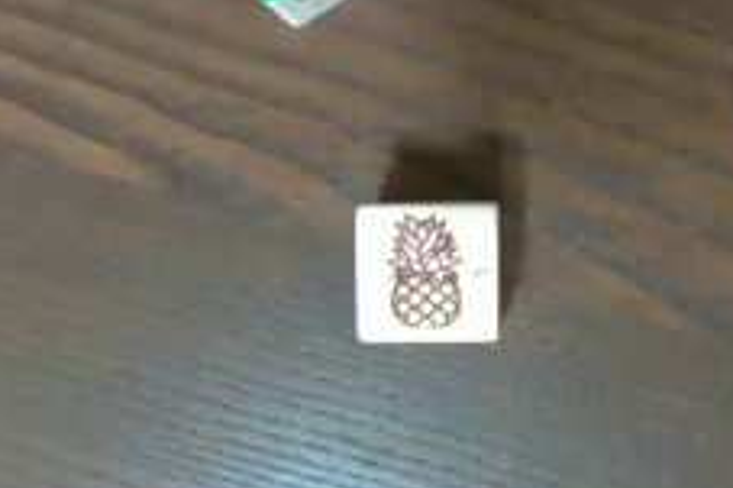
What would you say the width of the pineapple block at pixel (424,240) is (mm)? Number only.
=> 30
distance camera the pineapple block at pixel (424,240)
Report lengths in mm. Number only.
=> 224
